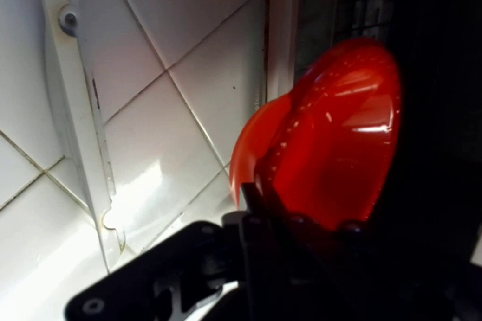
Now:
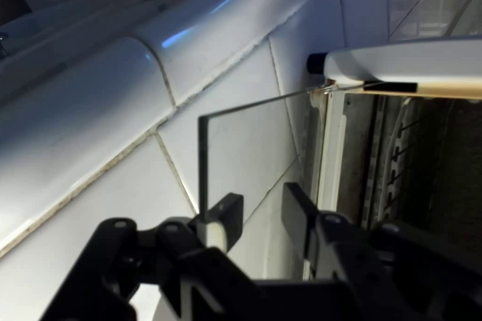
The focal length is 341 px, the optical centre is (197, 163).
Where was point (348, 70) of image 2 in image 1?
out of view
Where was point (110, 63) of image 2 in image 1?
out of view
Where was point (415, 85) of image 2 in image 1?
out of view
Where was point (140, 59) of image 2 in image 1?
out of view
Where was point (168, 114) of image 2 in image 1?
out of view
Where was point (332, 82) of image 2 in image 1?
out of view
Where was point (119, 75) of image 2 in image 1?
out of view
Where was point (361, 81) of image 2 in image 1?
out of view
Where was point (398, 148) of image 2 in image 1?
out of view
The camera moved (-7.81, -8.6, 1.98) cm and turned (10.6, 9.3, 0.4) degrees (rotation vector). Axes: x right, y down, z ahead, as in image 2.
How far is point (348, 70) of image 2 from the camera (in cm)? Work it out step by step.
Same point in image 1: out of view, so can't triangulate
Depth by eye ≈ 23.5 cm
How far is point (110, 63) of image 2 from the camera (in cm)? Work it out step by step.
Same point in image 1: out of view, so can't triangulate
Depth by eye ≈ 15.4 cm
